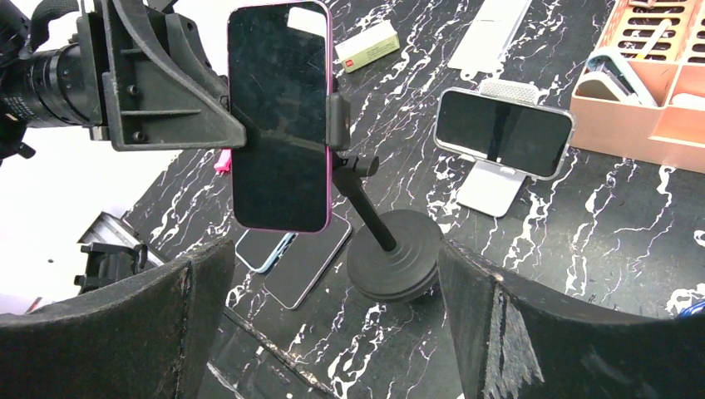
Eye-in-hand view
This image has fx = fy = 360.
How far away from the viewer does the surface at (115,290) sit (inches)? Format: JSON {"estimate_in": 3.5}
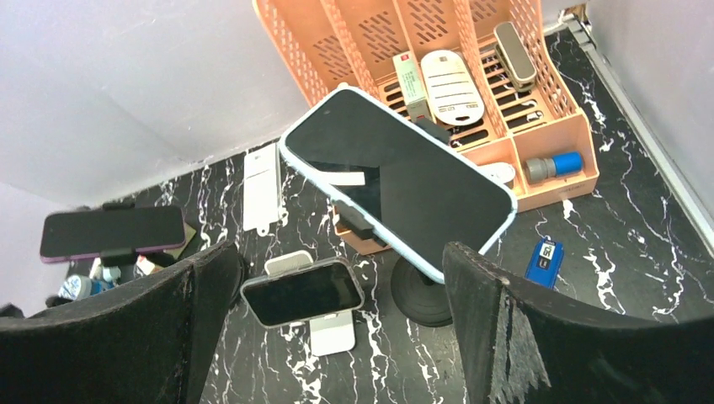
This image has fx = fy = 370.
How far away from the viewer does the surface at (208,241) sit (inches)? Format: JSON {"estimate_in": 26.9}
